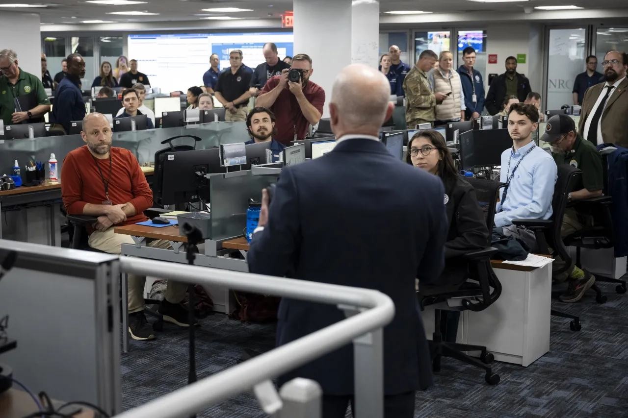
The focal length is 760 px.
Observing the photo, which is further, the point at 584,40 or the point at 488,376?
the point at 584,40

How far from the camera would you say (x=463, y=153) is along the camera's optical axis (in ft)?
19.4

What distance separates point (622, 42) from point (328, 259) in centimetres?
1518

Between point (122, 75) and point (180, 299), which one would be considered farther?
point (122, 75)

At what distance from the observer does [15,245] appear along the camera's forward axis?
5.04 ft

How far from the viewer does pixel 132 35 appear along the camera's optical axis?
2005 cm

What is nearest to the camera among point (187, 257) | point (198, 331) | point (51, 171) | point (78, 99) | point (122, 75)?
point (187, 257)

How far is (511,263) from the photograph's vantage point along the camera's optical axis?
3791 mm

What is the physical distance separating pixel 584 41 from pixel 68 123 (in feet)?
37.9

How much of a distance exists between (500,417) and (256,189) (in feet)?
5.45

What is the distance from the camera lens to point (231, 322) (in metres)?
4.55

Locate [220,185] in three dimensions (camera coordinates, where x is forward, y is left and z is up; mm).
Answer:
(3801, 467, 115)

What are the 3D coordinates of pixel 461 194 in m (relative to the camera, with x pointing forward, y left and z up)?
(3.51, -0.68, 0.07)

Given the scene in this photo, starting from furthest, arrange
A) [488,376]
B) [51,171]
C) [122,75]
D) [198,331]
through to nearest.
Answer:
1. [122,75]
2. [51,171]
3. [198,331]
4. [488,376]

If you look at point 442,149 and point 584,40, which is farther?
point 584,40

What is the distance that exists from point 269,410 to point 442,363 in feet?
9.95

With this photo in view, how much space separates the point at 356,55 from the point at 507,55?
6.72 meters

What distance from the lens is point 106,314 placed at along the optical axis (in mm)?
1414

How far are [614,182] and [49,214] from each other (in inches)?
163

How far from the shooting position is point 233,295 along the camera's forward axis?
4668 millimetres

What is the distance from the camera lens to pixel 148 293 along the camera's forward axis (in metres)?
4.83

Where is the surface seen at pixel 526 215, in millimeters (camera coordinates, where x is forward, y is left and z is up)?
(4324, -1203, -36)

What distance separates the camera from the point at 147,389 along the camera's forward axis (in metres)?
3.50
